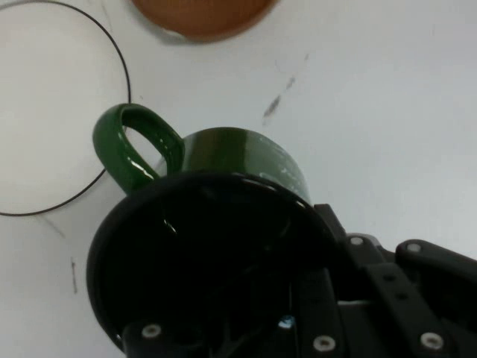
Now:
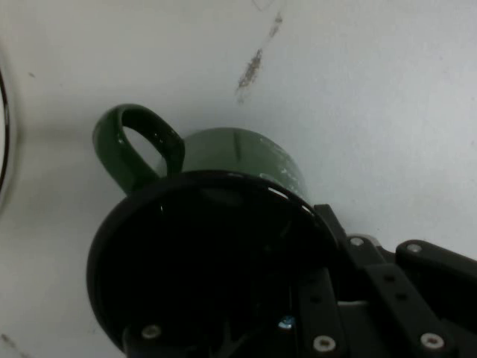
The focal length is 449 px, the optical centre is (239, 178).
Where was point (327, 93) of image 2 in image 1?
[318, 124]
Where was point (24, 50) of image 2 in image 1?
[140, 83]
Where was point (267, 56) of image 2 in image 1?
[283, 99]
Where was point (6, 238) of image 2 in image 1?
[106, 194]
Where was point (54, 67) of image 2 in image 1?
[155, 94]
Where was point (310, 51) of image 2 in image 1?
[309, 98]
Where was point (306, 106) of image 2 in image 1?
[304, 131]
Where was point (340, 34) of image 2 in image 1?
[329, 91]
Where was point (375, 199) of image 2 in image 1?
[343, 194]
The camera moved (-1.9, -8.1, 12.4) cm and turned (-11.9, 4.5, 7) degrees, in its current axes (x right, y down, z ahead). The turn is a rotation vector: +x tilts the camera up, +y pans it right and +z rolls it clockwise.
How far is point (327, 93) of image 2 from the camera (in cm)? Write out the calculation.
Match in image 1: (318, 124)
Lens distortion: small
With the camera's turn undone = (318, 124) rotated by (11.9, -4.5, -7) degrees = (272, 19)
Disparity in y = 19 - 93 = -74 px
Pixels from centre = 19 - 178 = -159 px
Depth = (focal length * move down - pixels from centre * move ahead) / disparity = (449 * (-8.1) - (-159) * 12.4) / (-74) = (-3636.9 - (-1971.6)) / (-74) = -1665.3 / (-74) = 22.5 cm
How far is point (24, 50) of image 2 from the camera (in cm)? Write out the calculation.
Match in image 1: (140, 83)
Lens distortion: small
With the camera's turn undone = (140, 83) rotated by (11.9, -4.5, -7) degrees = (76, -7)
Disparity in y = -7 - 50 = -57 px
Pixels from centre = -7 - 178 = -185 px
Depth = (focal length * move down - pixels from centre * move ahead) / disparity = (449 * (-8.1) - (-185) * 12.4) / (-57) = (-3636.9 - (-2294)) / (-57) = -1342.9 / (-57) = 23.6 cm
